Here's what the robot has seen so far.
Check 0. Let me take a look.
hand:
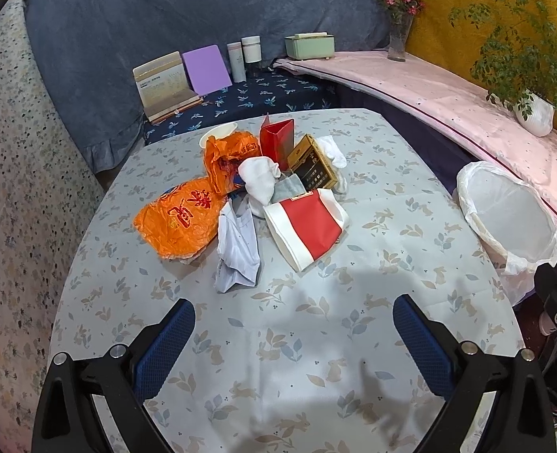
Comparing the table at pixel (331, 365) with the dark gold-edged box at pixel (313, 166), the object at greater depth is the dark gold-edged box.
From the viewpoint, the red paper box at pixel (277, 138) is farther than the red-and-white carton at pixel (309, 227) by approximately 0.054m.
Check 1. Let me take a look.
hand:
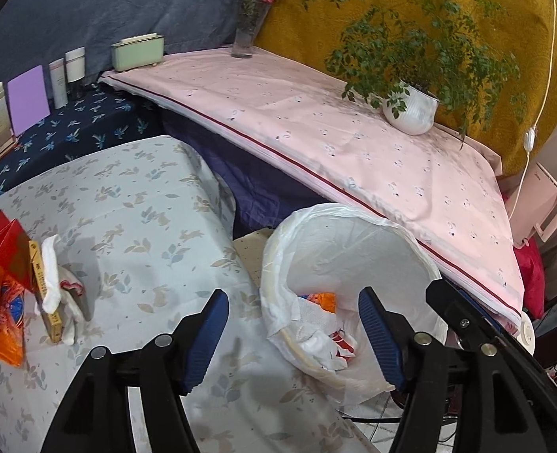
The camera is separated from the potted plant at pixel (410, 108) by 0.521m.
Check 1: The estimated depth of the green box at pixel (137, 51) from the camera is 0.563m.
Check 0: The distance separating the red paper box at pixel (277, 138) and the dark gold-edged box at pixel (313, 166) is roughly 0.064m.
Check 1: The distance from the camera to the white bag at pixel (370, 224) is 0.344m.
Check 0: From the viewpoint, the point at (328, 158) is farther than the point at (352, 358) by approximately 0.116m.
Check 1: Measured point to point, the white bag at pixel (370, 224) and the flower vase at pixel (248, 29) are 0.986m apart.
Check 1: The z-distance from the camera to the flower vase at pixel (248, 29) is 0.786m.
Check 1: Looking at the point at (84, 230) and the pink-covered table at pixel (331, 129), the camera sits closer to the point at (84, 230).
